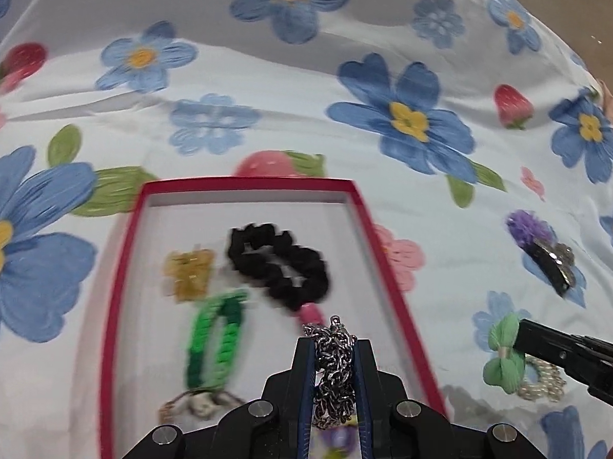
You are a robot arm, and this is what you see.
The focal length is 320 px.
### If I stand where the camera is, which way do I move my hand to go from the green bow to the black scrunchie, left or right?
left

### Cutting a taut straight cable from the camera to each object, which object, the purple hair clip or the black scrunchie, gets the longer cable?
the purple hair clip

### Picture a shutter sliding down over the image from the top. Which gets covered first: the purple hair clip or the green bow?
the purple hair clip

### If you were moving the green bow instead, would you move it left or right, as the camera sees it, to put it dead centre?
left

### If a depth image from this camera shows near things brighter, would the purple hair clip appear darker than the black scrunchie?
yes

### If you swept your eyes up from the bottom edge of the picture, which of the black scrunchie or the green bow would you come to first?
the green bow

